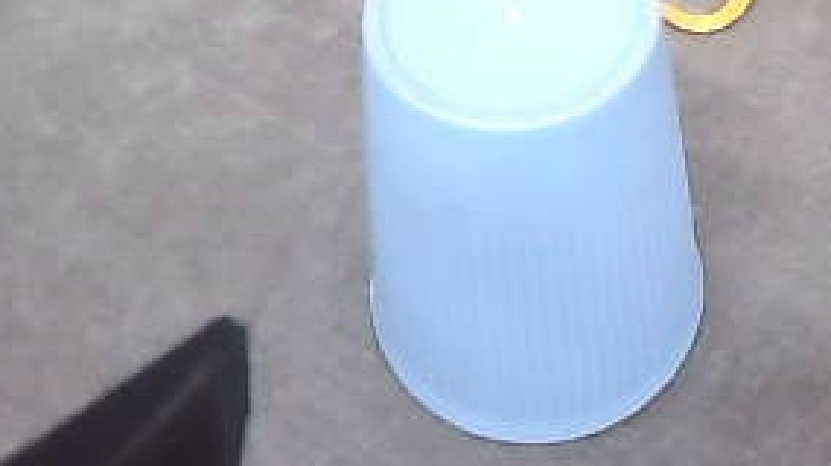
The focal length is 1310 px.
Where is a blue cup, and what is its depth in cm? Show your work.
Pixel: (535, 286)
Edges: (370, 178), (684, 167)
Size in the image = √((684 − 370)² + (178 − 167)²) = 314 px
Physical size ≈ 6.5 cm
Distance = focal length × physical size / size in the image = 1310 × 6.5 / 314 = 27.1 cm
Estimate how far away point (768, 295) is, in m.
0.33
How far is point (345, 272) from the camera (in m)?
0.34
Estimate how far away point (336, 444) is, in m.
0.31
